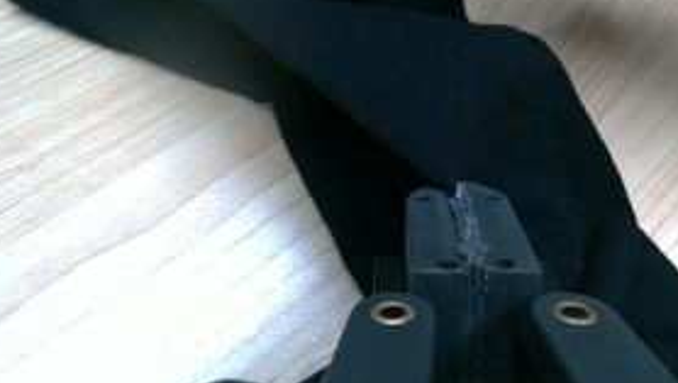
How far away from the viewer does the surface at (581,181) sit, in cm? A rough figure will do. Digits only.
16
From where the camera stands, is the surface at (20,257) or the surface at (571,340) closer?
surface at (571,340)
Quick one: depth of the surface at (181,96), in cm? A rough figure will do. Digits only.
17
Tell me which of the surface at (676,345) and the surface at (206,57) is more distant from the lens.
surface at (206,57)
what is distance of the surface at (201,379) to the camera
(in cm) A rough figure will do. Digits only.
13
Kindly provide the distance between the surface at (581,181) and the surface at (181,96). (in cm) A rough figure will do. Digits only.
13
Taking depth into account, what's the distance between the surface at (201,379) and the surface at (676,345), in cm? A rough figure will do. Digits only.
11
